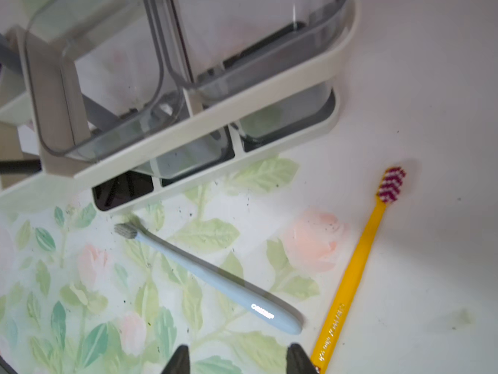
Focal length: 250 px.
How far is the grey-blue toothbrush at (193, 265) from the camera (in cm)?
22.5
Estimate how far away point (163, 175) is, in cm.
20.9
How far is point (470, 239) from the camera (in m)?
0.165
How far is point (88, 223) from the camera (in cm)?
26.5
